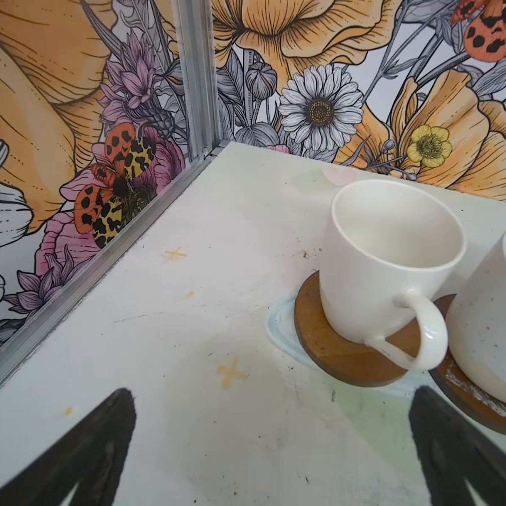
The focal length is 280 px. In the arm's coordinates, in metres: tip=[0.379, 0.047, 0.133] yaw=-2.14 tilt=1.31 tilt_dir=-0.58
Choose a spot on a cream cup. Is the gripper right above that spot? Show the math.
Cream cup: pixel (383, 262)
Spot straight below the gripper: (260, 488)
Error right in the image ≈ 0.060 m
Error up in the image ≈ 0.068 m
Image right, in the arm's axes = (cos(yaw), sin(yaw)) = (cos(-2.14), sin(-2.14)) = (-0.539, -0.842)
Image up, in the arm's axes = (-sin(yaw), cos(yaw)) = (0.842, -0.539)
Move = error right × image right + error up × image up = 0.060 × (-0.539, -0.842) + 0.068 × (0.842, -0.539) = (0.025, -0.087) m
New position = tip + move = (0.379, 0.047) + (0.025, -0.087) = (0.404, -0.040) m
Length of the move = √(0.025² + (-0.087)²) = 0.091 m
Lined up (within 0.02 m)? 0.091 ≥ 0.02, so no
